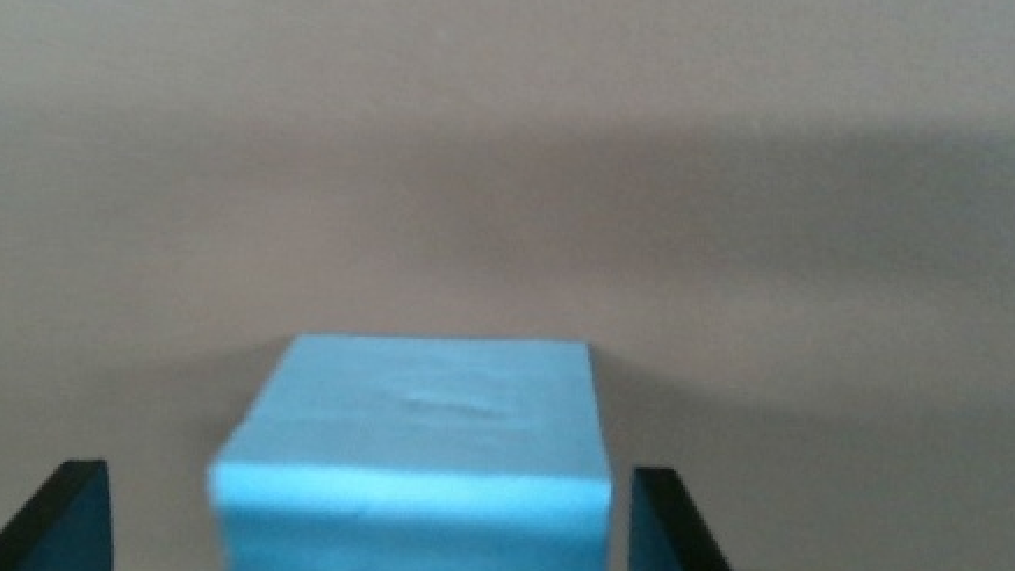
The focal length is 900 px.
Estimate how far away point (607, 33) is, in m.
0.180
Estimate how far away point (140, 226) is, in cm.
19.5
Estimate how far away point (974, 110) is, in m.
0.177
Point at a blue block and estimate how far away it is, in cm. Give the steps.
Location: (414, 488)
Edge pixels: (221, 525), (607, 525)
Size in the image = 607 - 221 = 386 px
Real size ~ 5.9 cm
Distance from the camera = focal length * real size / size in the image = 900 * 5.9 / 386 = 13.8 cm
